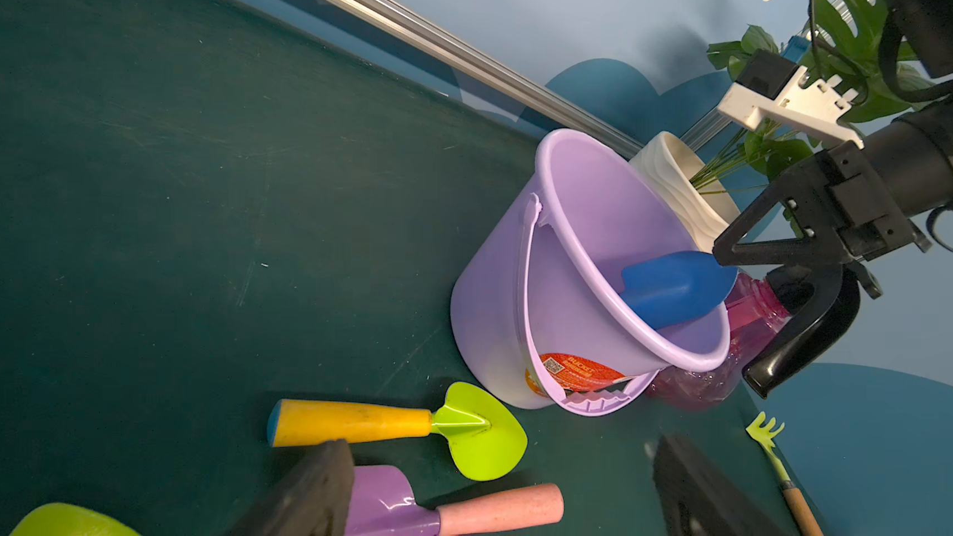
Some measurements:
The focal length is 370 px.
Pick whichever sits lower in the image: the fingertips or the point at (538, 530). The point at (538, 530) is lower in the image.
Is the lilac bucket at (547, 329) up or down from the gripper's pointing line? For pointing at the lilac bucket at (547, 329), the required vertical shift in the gripper's own frame is down.
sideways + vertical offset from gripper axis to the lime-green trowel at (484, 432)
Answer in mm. It's 16 mm to the left and 176 mm down.
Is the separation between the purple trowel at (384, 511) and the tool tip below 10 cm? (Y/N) N
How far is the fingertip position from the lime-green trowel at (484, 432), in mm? About 220 mm.
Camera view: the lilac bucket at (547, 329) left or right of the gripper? From what I can see, right.
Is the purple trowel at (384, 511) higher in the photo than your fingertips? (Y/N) N.
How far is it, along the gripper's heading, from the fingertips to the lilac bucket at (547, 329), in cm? 13.4 cm in the pointing direction.
